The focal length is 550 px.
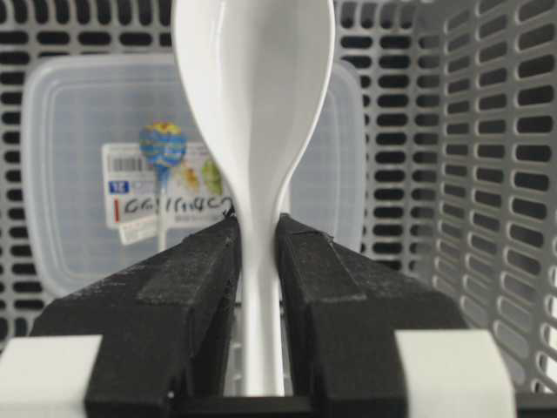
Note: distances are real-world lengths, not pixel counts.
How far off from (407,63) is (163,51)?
18.6cm

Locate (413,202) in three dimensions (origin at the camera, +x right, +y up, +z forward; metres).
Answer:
(0.115, 0.002, 0.439)

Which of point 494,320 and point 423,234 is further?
point 423,234

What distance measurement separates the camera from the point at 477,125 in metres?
0.375

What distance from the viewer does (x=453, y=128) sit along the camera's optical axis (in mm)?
406

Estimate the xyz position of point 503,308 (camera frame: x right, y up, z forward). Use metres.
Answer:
(0.151, -0.066, 0.354)

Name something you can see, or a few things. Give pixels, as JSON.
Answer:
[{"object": "spoon", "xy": [254, 96]}]

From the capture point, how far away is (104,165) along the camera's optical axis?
35.1cm

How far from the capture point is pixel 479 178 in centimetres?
38.2

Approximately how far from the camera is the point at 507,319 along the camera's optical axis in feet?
1.133

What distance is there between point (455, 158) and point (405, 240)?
82 mm

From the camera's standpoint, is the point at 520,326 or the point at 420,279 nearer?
the point at 520,326

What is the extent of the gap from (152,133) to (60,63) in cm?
7.6

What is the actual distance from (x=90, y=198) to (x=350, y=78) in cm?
18.2

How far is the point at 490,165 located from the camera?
36.1 cm

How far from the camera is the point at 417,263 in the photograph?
1.487ft

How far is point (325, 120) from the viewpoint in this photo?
1.166ft

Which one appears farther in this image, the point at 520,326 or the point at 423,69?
the point at 423,69
